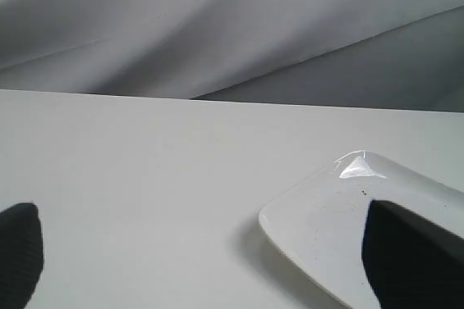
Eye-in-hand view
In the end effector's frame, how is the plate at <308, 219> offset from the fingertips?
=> 4.2 in right, 5.8 in down, 9.9 in forward.
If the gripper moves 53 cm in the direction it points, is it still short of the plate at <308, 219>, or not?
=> nope
